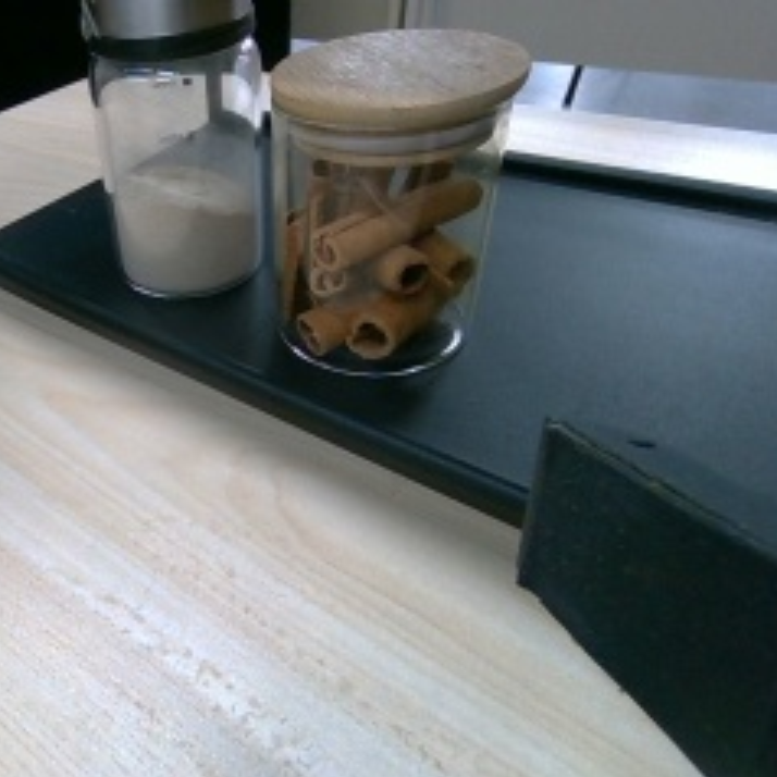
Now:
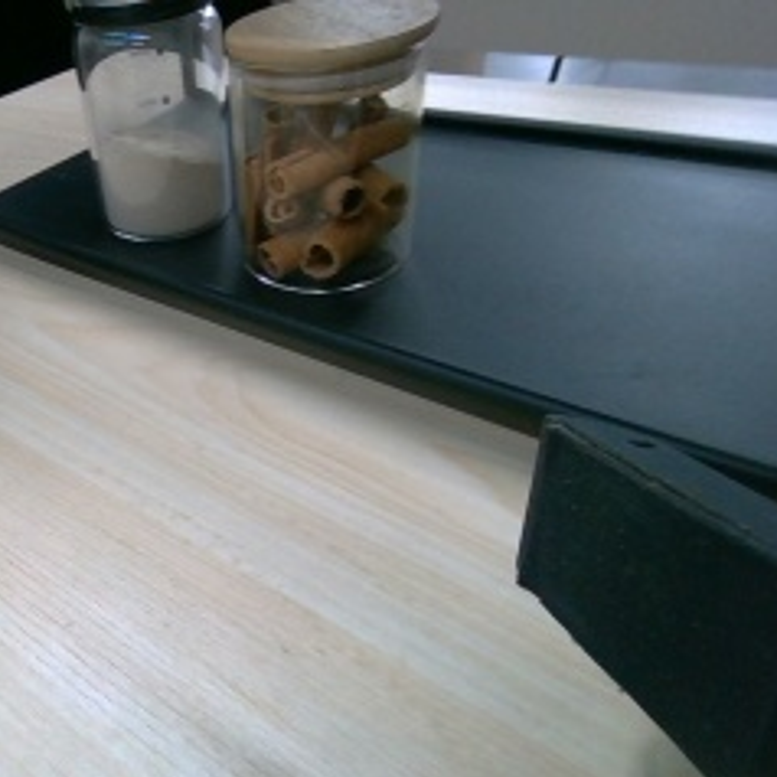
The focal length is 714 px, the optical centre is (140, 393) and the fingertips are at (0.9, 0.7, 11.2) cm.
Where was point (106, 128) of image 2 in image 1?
[123, 167]
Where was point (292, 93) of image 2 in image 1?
[349, 153]
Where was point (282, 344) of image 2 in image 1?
[328, 438]
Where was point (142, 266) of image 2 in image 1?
[163, 335]
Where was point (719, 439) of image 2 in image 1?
out of view
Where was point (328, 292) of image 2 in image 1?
[377, 375]
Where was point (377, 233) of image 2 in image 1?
[437, 308]
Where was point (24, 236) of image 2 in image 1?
[29, 286]
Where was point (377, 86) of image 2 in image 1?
[451, 150]
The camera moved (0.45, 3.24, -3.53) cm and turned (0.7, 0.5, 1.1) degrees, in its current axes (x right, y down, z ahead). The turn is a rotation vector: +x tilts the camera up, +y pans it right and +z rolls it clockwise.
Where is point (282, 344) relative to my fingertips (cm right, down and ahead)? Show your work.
In image 1: (328, 438)
Lens distortion: small
Without the rotation = (328, 438) rotated by (-0.7, -0.5, -1.1) degrees = (322, 443)
Shift in y = 443 - 344 = 99 px
Pixels from centre = 443 - 393 = 50 px
Depth = (focal length * move down - pixels from centre * move ahead) / shift = (714 * 3.24 - 50 * (-3.53)) / 99 = (2313.36 - (-176.5)) / 99 = 2489.86 / 99 = 25.2 cm
Right of the camera = (x - centre x) * depth / focal length = (282 - 140) * 25.2 / 714 = 5.0 cm
Down from the camera = (y - centre y) * depth / focal length = (344 - 393) * 25.2 / 714 = -1.7 cm
From the fingertips = (right, down, depth) - fingertips = (5.0, -1.7, 25.2) - (0.9, 0.7, 11.2) = (4.1, -2.4, 14.0) cm
Between the fingers? no
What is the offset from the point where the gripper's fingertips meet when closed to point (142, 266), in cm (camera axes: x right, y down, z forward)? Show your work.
In image 1: (163, 335)
Lens distortion: small
Without the rotation = (163, 335) rotated by (-0.7, -0.5, -1.1) degrees = (156, 343)
Shift in y = 343 - 266 = 77 px
Pixels from centre = 343 - 393 = -50 px
Depth = (focal length * move down - pixels from centre * move ahead) / shift = (714 * 3.24 - (-50) * (-3.53)) / 77 = (2313.36 - 176.5) / 77 = 2136.86 / 77 = 27.8 cm
Right of the camera = (x - centre x) * depth / focal length = (142 - 140) * 27.8 / 714 = 0.1 cm
Down from the camera = (y - centre y) * depth / focal length = (266 - 393) * 27.8 / 714 = -4.9 cm
From the fingertips = (right, down, depth) - fingertips = (0.1, -4.9, 27.8) - (0.9, 0.7, 11.2) = (-0.8, -5.6, 16.6) cm
Between the fingers? no
